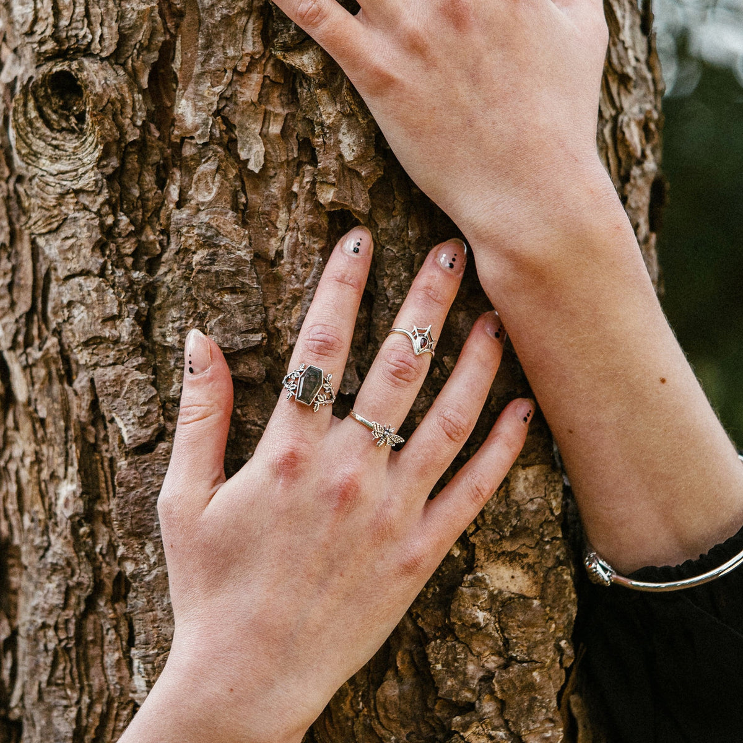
Ignore everything else; how wide is the moss agate ring @ (x=309, y=386)?
My estimate is 1.9 centimeters.
how big is the silver ring @ (x=378, y=431) lengthwise
About 2.1 centimeters.
How far does the camera sit from the silver ring @ (x=378, y=431)?
I'd say 29.0 centimeters.
